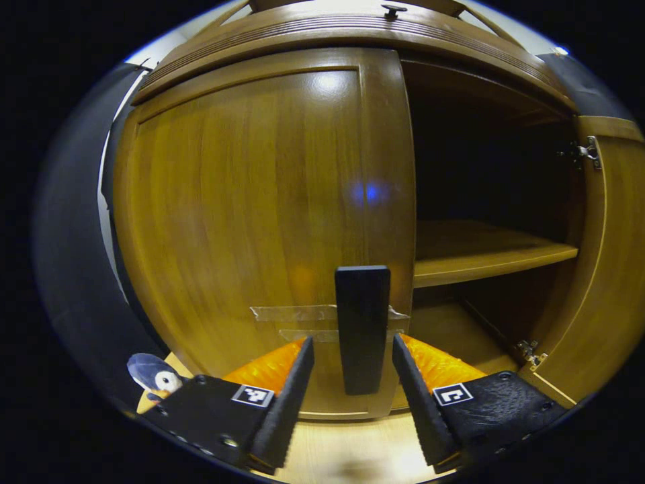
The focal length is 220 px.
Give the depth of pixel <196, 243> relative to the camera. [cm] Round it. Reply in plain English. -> The depth of pixel <196, 243> is 15 cm.
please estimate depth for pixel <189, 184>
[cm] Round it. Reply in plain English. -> Pixel <189, 184> is at a depth of 14 cm.
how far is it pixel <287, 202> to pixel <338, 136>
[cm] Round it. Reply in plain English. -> Pixel <338, 136> lies at a distance from pixel <287, 202> of about 6 cm.
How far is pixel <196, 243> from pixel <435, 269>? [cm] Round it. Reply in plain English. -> Taking depth into account, pixel <196, 243> and pixel <435, 269> are 18 cm apart.
